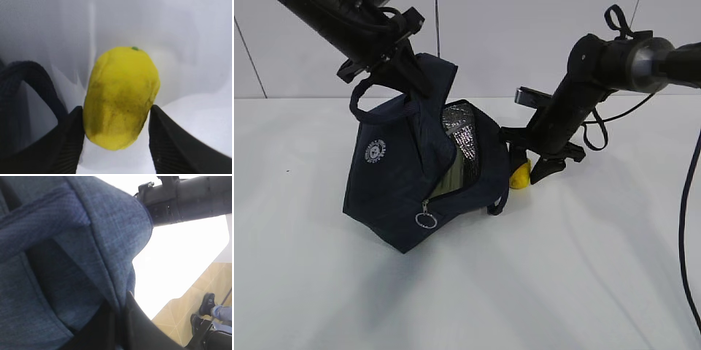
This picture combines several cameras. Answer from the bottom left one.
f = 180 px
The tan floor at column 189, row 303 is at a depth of 183.7 cm.
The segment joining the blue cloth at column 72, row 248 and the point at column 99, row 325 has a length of 4.5 cm.
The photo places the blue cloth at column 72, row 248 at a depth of 10.1 cm.
